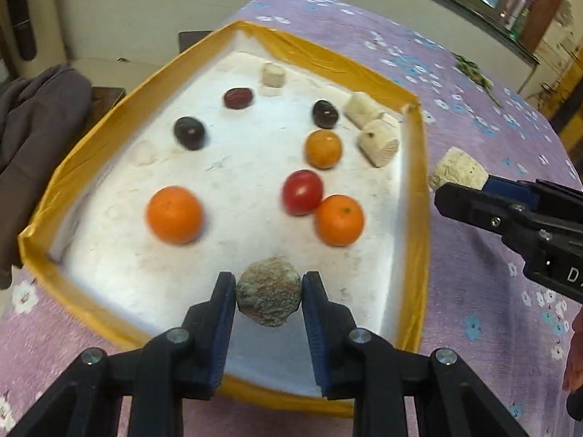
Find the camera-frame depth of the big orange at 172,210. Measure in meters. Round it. ~0.16 m
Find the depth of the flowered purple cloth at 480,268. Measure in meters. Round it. ~0.22 m
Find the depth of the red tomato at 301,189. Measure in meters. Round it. ~0.19 m
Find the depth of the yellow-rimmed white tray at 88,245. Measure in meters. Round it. ~0.16 m
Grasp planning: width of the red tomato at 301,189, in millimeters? ~28 mm
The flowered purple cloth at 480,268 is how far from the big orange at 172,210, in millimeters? ~266 mm
